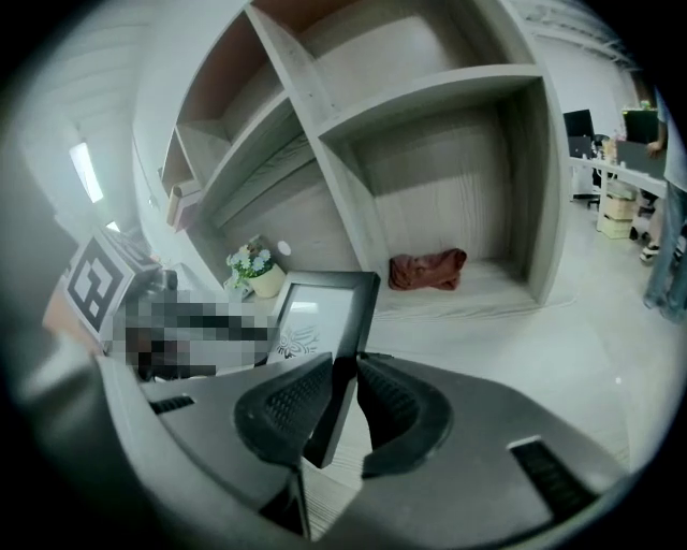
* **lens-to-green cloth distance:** Not in frame.
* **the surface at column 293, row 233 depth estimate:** 43.4 cm.
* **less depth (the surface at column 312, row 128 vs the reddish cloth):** The surface at column 312, row 128.
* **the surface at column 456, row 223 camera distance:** 25.5 cm.
